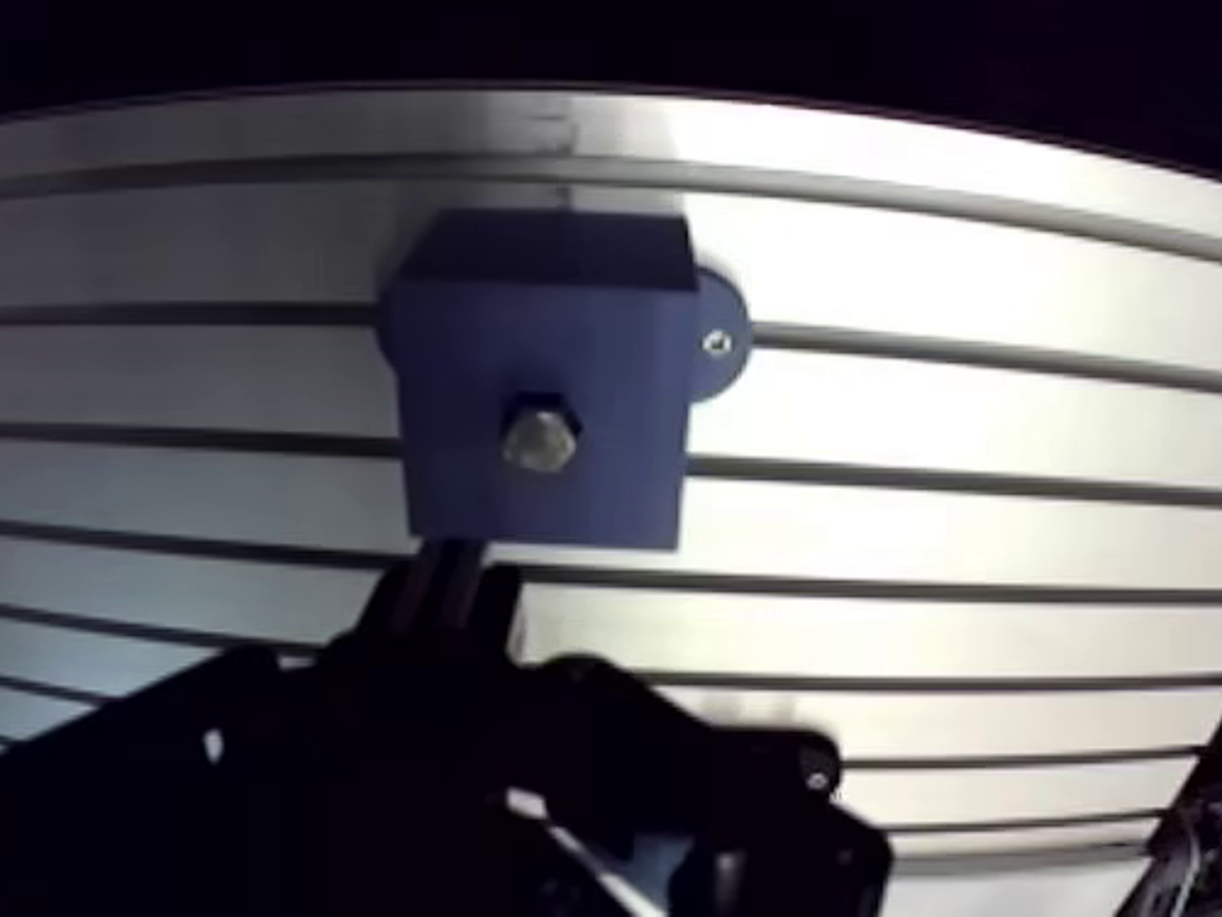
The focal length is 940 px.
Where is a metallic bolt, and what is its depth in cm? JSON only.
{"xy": [540, 437], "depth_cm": 22.6}
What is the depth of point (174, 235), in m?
0.279
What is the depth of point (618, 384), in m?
0.228
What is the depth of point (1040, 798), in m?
0.415
